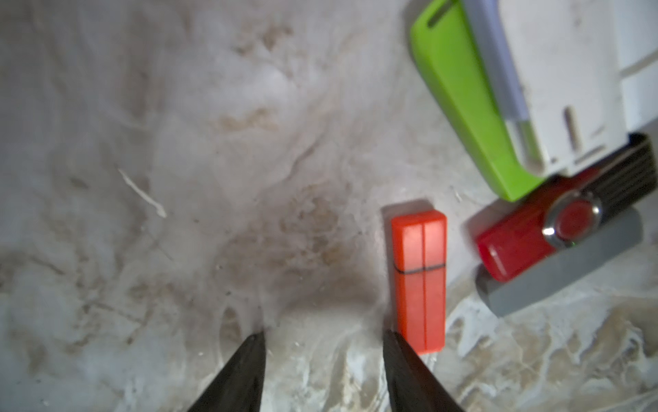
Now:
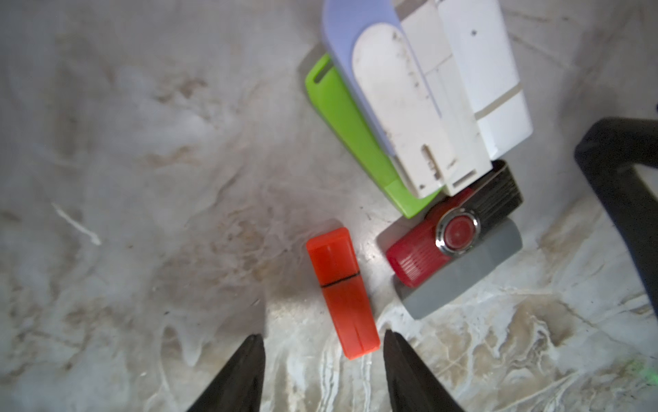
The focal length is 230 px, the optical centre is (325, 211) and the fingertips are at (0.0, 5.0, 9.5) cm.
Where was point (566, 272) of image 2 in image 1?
out of view
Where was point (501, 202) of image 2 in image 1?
[634, 185]
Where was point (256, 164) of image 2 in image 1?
[339, 132]
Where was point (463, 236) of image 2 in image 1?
[578, 224]
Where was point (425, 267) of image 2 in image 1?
[525, 259]
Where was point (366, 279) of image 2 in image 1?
[444, 269]
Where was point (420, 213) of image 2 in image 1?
[525, 195]
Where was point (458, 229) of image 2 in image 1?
[575, 216]
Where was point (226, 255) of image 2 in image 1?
[295, 235]
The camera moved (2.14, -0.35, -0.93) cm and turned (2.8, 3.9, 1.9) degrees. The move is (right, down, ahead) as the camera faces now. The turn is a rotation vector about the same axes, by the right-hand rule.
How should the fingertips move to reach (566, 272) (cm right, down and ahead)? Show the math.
In image 1: out of view, so can't triangulate
Depth ≈ 11.0 cm
Right of the camera ≈ 11.6 cm
Down from the camera ≈ 2.7 cm
Offset = (right, down, depth) - fingertips = (11.6, 2.7, 11.0) - (0.0, 5.0, 9.5) = (11.6, -2.3, 1.5) cm
Would closing now pinch that exact spot? no
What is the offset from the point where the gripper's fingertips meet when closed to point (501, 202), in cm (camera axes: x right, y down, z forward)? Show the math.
In image 1: (634, 185)
Lens distortion: small
With the camera's turn undone = (634, 185) rotated by (-2.8, -3.9, -1.9) degrees = (592, 189)
Shift in x = 592 - 501 = 91 px
Pixels from centre = 592 - 325 = 267 px
Depth = (focal length * move right - pixels from centre * move ahead) / shift = (230 * 2.14 - 267 * (-0.93)) / 91 = (492.2 - (-248.31)) / 91 = 740.51 / 91 = 8.1 cm
Right of the camera = (x - centre x) * depth / focal length = (501 - 325) * 8.1 / 230 = 6.2 cm
Down from the camera = (y - centre y) * depth / focal length = (202 - 211) * 8.1 / 230 = -0.3 cm
Offset = (right, down, depth) - fingertips = (6.2, -0.3, 8.1) - (0.0, 5.0, 9.5) = (6.2, -5.3, -1.4) cm
Would closing now pinch that exact spot? no
